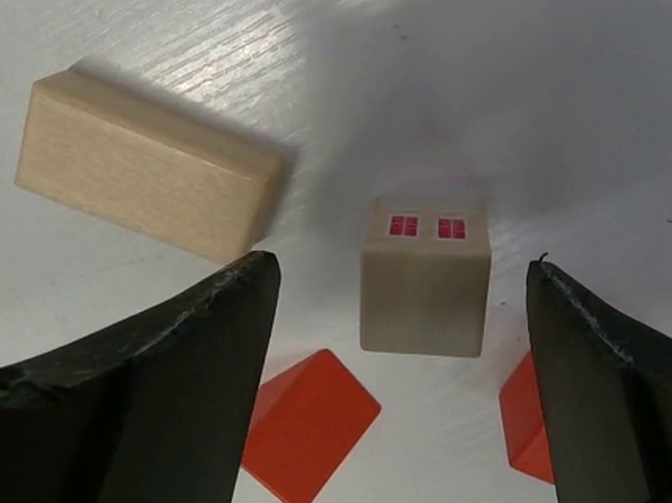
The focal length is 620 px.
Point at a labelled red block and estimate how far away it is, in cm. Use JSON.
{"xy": [314, 411], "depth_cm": 18.1}
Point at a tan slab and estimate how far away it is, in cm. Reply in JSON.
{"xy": [107, 152], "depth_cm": 14.6}
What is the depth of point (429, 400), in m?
0.192
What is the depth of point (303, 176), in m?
0.163
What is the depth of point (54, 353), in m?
0.087
